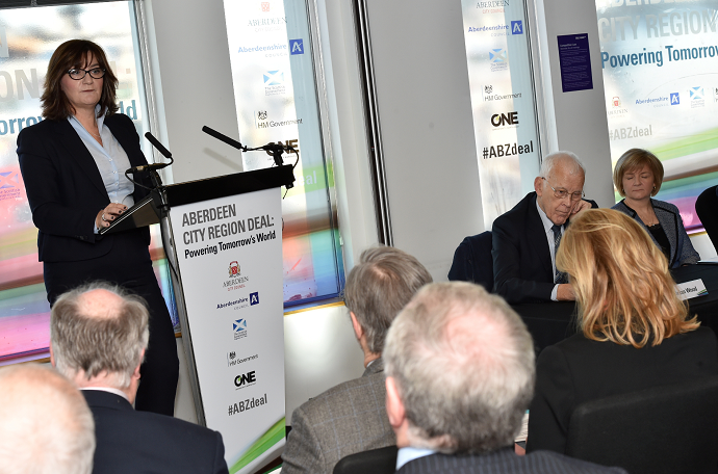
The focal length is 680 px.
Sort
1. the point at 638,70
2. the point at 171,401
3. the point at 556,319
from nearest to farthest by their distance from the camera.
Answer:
the point at 556,319 < the point at 171,401 < the point at 638,70

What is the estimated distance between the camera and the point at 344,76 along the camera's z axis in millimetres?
4945

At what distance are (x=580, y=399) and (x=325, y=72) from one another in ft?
12.2

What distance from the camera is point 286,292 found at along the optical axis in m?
5.04

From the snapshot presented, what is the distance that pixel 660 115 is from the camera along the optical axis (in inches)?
245

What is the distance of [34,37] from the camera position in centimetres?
429

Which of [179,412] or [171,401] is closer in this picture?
[171,401]

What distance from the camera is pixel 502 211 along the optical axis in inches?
216

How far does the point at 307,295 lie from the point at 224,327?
2243 millimetres

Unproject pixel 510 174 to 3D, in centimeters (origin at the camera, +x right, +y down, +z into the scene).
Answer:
(123, -51, 550)

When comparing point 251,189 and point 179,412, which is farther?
point 179,412

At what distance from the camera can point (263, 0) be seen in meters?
4.81

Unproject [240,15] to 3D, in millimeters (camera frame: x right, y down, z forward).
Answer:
(-830, -1561, 4766)

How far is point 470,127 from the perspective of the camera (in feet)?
17.1

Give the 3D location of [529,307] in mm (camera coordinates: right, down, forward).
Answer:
(724, 299, 2885)

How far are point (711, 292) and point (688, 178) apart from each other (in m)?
4.16

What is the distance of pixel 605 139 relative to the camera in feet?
18.5

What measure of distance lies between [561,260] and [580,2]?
4240 millimetres

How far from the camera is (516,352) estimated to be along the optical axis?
3.50 ft

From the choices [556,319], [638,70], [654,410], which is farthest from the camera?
[638,70]

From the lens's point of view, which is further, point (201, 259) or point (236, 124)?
point (236, 124)

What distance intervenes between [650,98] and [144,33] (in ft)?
14.5

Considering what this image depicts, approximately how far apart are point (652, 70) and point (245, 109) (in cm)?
378
